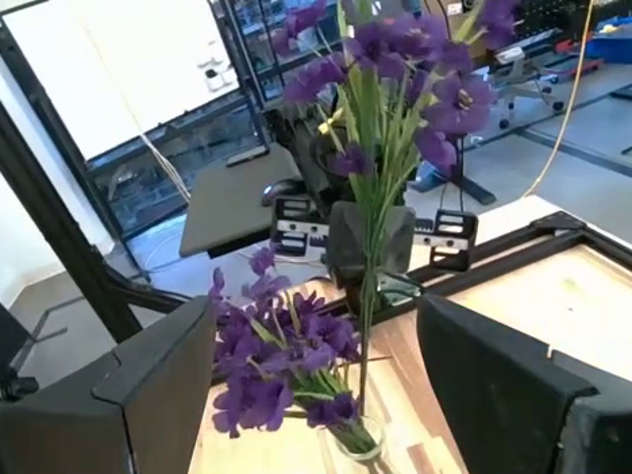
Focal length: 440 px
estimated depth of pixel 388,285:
75.4cm
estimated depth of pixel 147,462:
6.3cm
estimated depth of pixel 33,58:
233.9cm
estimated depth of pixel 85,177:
290.8cm
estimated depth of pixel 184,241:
108.0cm
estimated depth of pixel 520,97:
352.6cm
